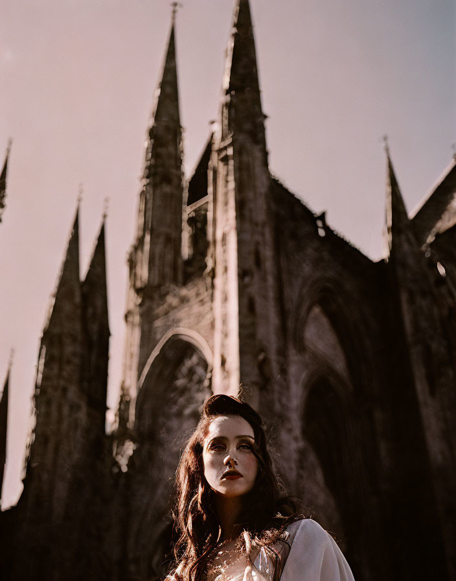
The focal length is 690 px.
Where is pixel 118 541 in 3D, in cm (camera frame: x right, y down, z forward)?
(-205, 468, 1296)

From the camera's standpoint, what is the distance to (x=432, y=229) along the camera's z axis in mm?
20344

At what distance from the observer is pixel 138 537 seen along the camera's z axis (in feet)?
42.4

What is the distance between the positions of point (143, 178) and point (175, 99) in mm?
3168

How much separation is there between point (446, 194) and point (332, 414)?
9.60 m

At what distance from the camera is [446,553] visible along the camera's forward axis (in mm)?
11930

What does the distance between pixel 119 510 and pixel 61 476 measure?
135 centimetres

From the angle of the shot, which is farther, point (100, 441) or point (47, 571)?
point (100, 441)

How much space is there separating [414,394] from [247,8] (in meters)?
9.38

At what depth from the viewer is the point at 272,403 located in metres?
10.2

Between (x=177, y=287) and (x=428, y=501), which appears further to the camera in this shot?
(x=177, y=287)

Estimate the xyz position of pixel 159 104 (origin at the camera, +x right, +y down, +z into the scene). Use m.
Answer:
(-1.93, -5.19, 19.38)

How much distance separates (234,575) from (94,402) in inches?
579

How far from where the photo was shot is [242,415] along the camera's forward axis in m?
2.32

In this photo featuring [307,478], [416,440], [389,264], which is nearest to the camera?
[307,478]

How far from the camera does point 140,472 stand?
1364 cm

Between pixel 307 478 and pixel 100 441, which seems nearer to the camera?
pixel 307 478

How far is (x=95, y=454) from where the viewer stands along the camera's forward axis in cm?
1533

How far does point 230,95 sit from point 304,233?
3323 millimetres

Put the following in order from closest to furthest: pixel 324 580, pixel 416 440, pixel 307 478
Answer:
pixel 324 580
pixel 307 478
pixel 416 440

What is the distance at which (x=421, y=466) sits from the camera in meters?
13.2

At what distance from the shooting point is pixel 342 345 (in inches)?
606

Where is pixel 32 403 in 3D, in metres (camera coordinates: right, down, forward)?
(-4.07, 2.34, 14.45)
